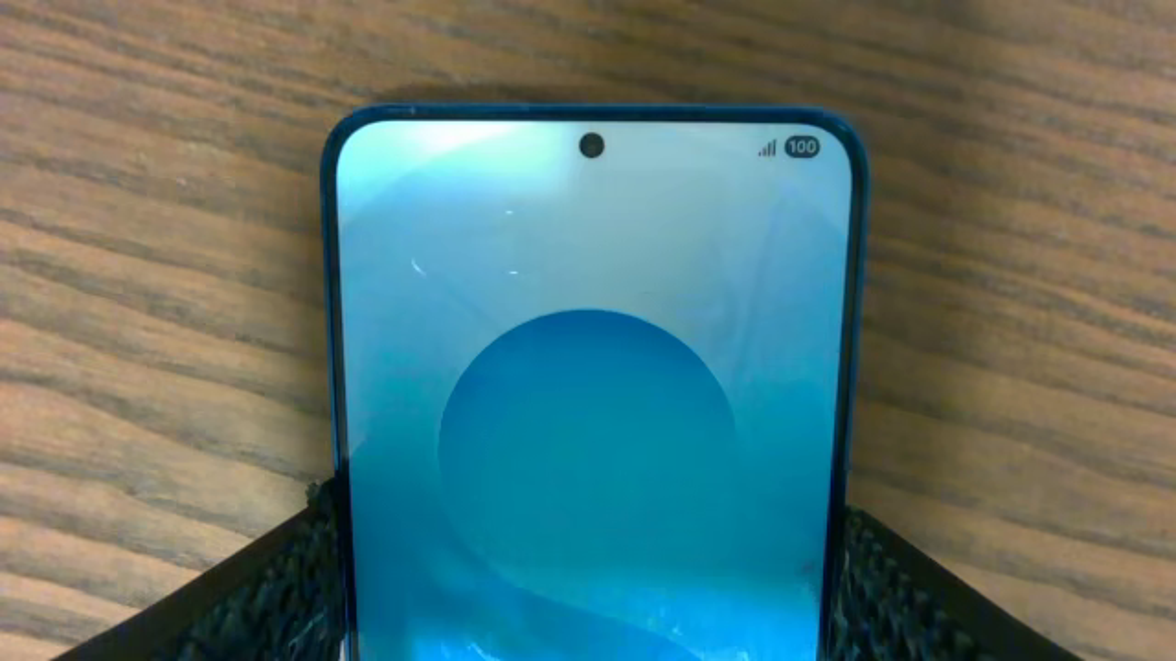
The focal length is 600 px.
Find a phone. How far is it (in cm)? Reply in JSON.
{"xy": [594, 256], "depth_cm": 8.2}
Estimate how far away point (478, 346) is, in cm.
8.4
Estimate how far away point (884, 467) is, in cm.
9.7
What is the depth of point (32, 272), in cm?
9.3
